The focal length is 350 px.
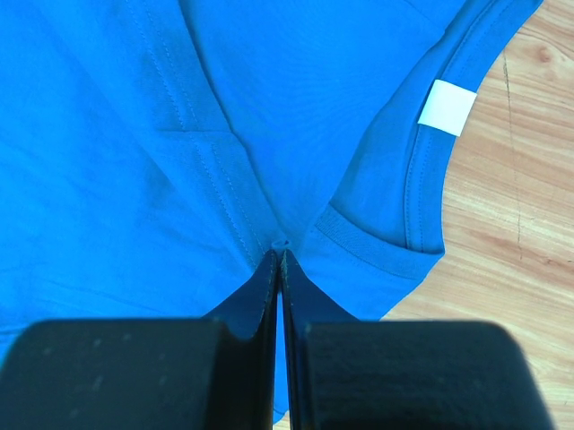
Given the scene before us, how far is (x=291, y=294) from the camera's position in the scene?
0.314 feet

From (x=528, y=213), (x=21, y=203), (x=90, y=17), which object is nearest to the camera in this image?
(x=90, y=17)

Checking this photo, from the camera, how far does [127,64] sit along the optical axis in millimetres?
168

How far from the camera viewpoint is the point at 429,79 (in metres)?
0.187

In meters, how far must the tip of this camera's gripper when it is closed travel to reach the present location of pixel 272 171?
0.061

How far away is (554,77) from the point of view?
0.656 feet

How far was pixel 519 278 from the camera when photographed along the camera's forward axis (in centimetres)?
22.4

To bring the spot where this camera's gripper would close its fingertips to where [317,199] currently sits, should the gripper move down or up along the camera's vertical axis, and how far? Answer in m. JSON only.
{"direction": "up", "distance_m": 0.028}

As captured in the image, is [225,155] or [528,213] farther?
[528,213]

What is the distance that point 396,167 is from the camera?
0.646ft

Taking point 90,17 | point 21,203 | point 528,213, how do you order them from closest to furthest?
point 90,17, point 21,203, point 528,213

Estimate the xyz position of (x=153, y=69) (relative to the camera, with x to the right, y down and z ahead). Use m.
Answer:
(-0.064, -0.071, 0.170)

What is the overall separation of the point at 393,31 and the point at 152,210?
0.524ft

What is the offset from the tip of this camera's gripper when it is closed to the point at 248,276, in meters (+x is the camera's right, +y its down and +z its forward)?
(-0.018, 0.016, 0.050)

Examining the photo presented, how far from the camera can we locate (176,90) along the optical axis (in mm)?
174

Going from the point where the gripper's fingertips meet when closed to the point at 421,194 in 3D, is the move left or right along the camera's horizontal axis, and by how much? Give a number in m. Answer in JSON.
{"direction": "right", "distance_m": 0.082}

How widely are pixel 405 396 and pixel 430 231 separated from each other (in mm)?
195

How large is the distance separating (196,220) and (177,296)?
0.046m

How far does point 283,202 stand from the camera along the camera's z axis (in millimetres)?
194

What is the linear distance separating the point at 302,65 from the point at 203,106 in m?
0.056

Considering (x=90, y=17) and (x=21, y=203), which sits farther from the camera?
(x=21, y=203)

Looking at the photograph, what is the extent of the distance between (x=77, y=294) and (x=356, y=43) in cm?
20.5

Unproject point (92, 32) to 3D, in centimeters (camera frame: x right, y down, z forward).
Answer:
(-9.1, -8.7, 16.4)

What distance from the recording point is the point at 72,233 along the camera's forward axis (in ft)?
0.617

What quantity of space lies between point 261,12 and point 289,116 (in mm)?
53

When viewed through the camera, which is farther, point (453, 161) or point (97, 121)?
point (453, 161)

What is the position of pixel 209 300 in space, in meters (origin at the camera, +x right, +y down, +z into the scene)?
(-0.043, 0.051, 0.203)
